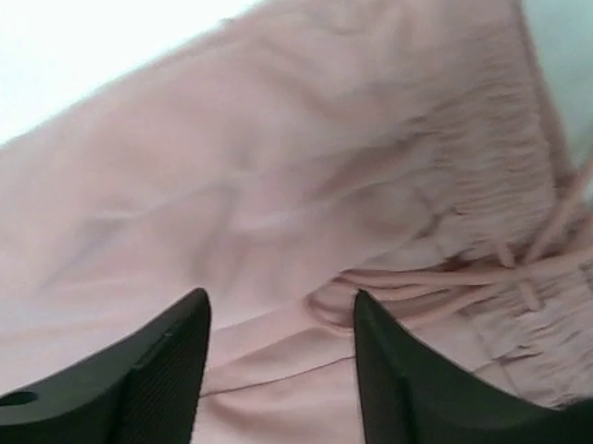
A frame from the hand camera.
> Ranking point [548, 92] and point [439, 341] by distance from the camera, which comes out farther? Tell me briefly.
Point [439, 341] is more distant.
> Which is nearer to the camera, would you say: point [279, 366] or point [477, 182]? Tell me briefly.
point [477, 182]
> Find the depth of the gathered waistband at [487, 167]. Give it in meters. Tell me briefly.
Depth: 0.202m.
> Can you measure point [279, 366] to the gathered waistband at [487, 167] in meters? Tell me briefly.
approx 0.127m
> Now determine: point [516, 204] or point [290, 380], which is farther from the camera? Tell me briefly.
Point [290, 380] is deeper.
